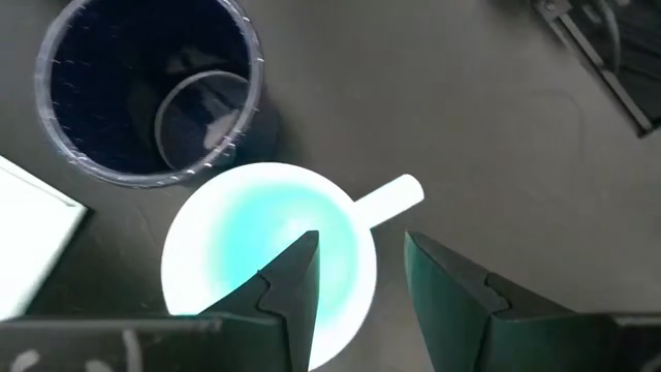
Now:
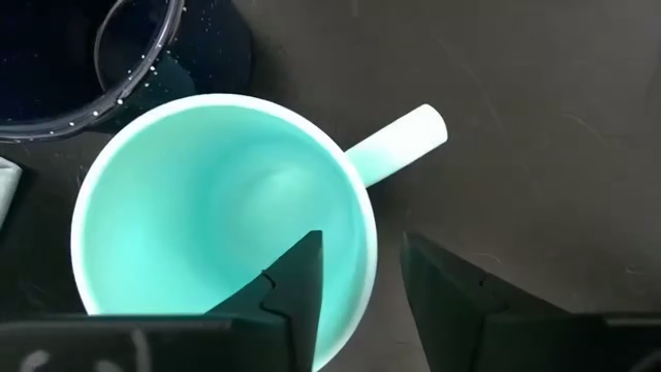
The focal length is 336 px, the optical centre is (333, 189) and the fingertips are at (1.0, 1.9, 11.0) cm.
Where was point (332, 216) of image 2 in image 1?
[336, 253]
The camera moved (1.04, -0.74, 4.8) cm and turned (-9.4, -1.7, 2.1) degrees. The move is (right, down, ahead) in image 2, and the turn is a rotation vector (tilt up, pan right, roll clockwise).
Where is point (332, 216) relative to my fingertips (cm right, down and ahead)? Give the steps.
Same point in image 1: (336, 253)
Lens distortion: small
With the camera's turn undone = (336, 253) rotated by (9.4, 1.7, -2.1) degrees = (347, 197)
Disparity in y = 197 − 216 = -19 px
Pixels from centre = 197 − 189 = 8 px
Depth = (focal length × move down − pixels from centre × move ahead) / disparity = (336 × (-0.74) − 8 × 4.8) / (-19) = (-248.64 − 38.4) / (-19) = -287.04 / (-19) = 15.1 cm
Right of the camera = (x − centre x) × depth / focal length = (332 − 333) × 15.1 / 336 = 0.0 cm
Down from the camera = (y − centre y) × depth / focal length = (216 − 189) × 15.1 / 336 = 1.2 cm
Offset = (right, down, depth) − fingertips = (0.0, 1.2, 15.1) − (1.0, 1.9, 11.0) = (-1.0, -0.7, 4.1) cm
Between the fingers? no
